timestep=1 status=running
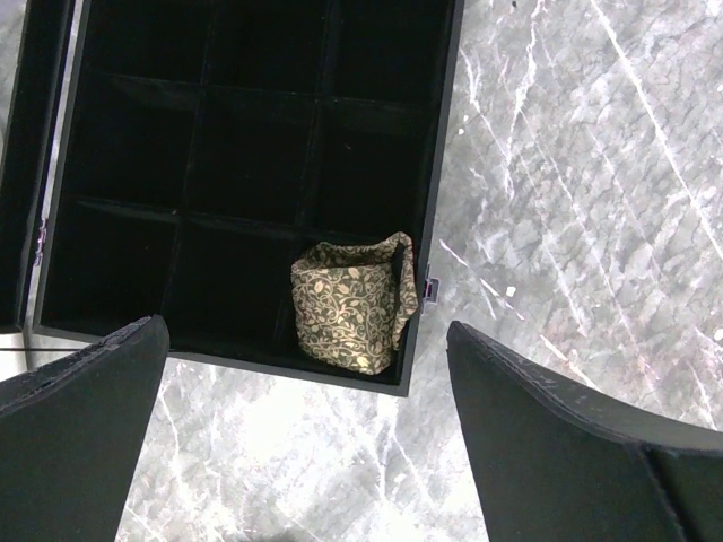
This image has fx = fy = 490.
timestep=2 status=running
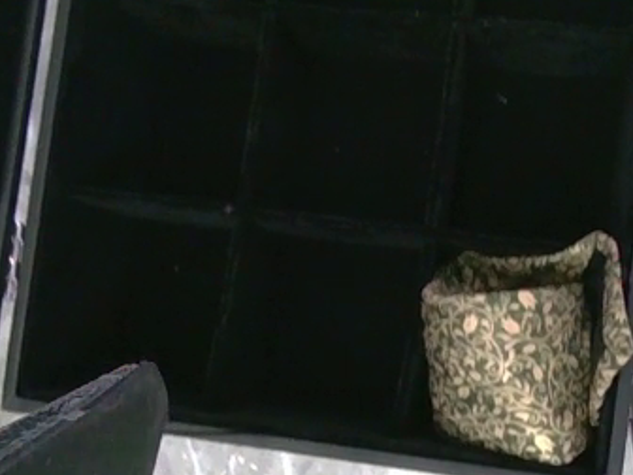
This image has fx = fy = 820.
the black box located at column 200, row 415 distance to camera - 12.6in.
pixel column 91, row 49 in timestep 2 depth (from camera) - 14.0in.
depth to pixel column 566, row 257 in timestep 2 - 12.0in.
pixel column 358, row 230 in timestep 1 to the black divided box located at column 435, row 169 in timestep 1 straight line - 3.5in.
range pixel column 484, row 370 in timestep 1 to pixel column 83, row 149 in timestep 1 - 11.9in.
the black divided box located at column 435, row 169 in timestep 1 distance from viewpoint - 11.3in.
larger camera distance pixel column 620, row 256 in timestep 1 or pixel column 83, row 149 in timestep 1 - Pixel column 620, row 256 in timestep 1.
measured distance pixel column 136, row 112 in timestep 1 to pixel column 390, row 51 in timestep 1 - 7.4in.
